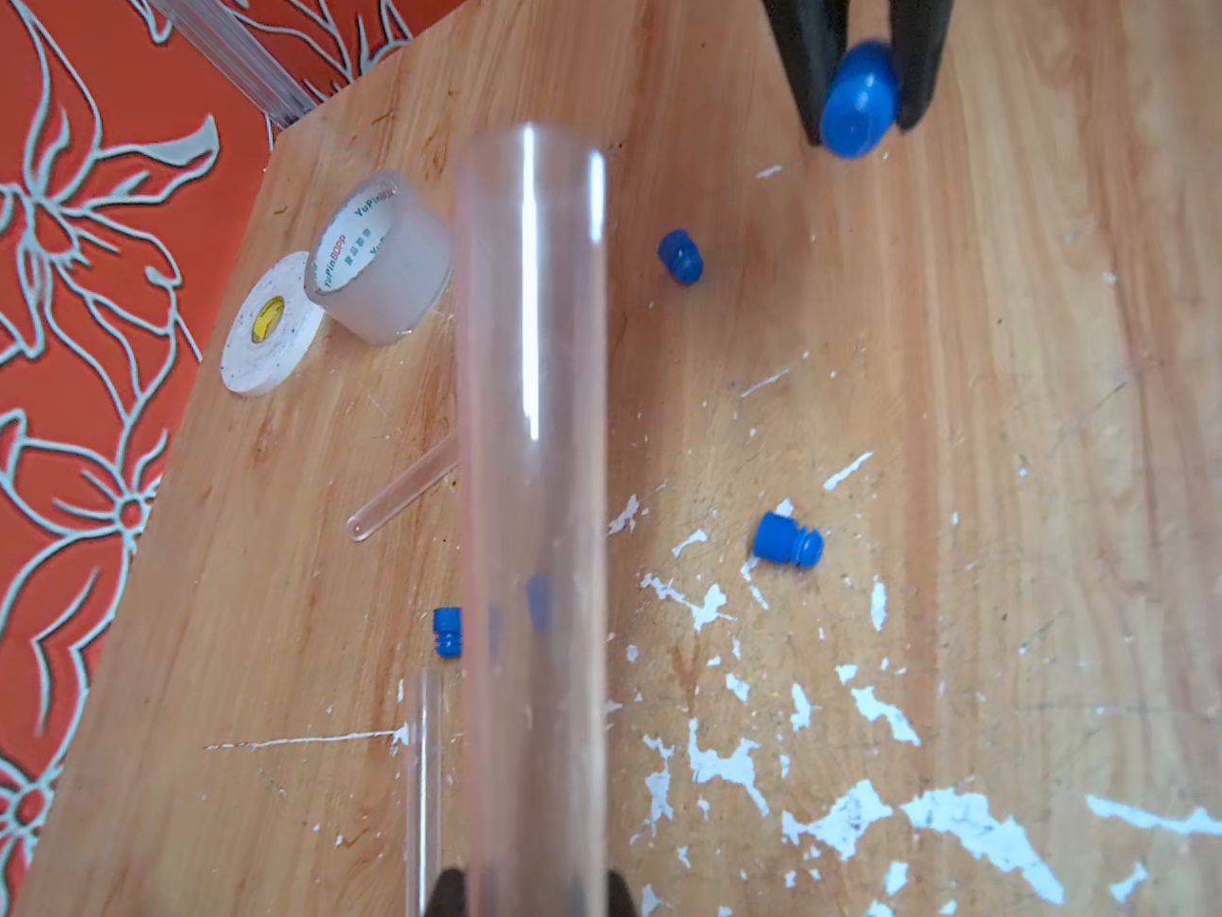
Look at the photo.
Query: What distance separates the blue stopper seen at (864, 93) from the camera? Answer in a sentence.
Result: The distance from the camera to the blue stopper seen at (864, 93) comes out to 13cm.
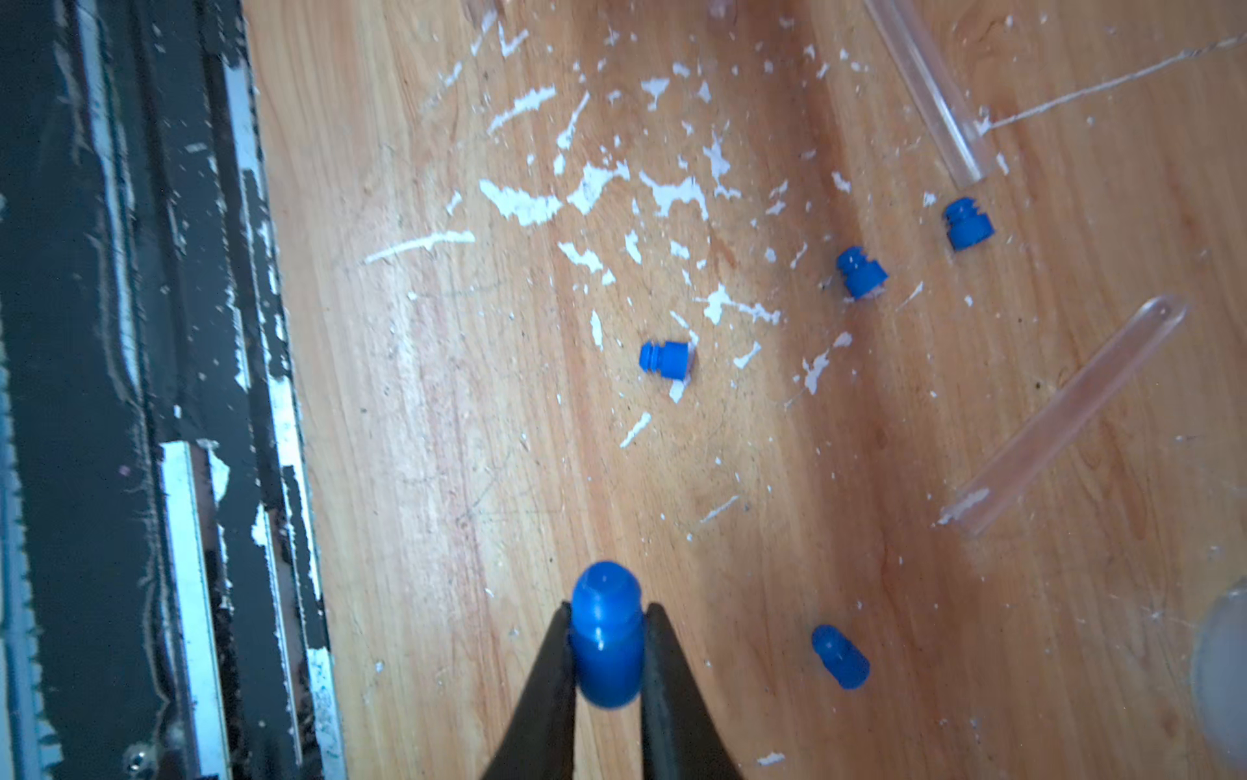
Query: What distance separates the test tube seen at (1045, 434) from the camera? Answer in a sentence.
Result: The distance from the camera to the test tube seen at (1045, 434) comes out to 21cm.
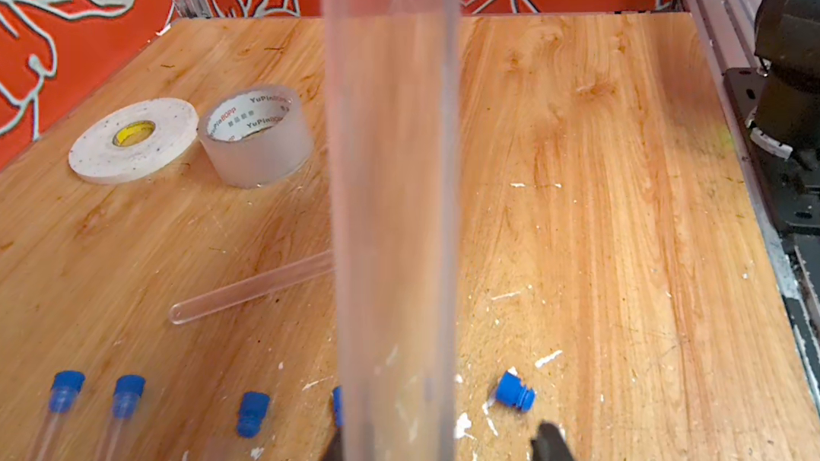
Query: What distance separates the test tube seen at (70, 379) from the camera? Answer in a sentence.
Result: The distance from the camera to the test tube seen at (70, 379) comes out to 33cm.
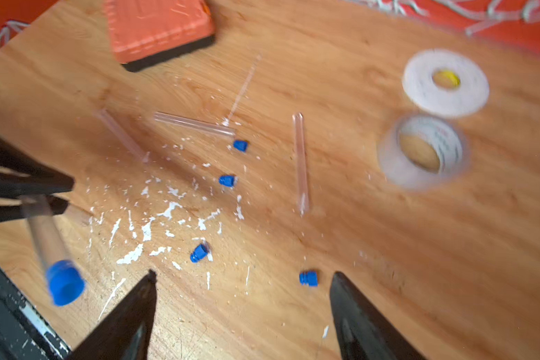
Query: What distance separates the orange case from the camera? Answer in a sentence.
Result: The distance from the camera to the orange case comes out to 45cm.
